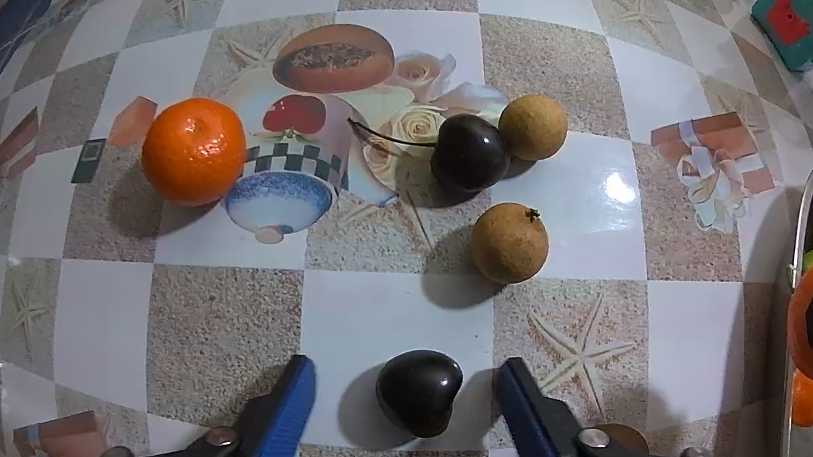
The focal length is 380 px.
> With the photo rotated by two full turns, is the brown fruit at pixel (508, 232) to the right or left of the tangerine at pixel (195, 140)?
Right
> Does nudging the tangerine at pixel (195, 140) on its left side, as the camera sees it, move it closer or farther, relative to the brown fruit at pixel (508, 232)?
Closer
